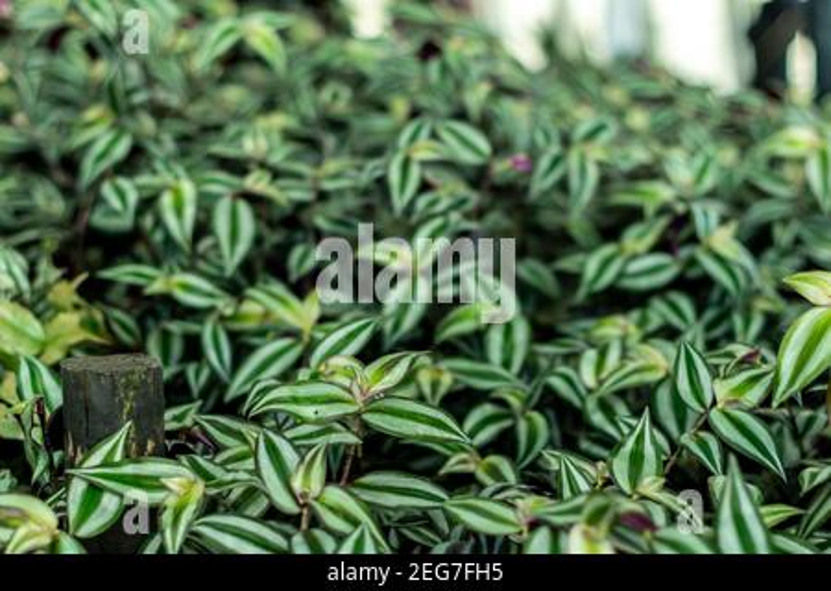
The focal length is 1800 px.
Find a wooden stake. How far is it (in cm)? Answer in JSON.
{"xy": [108, 414], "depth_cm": 85.1}
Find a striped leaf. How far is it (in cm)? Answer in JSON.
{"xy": [135, 477], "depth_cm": 81.6}
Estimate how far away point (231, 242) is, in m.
1.097
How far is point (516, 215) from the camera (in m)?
1.254
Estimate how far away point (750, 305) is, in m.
1.139
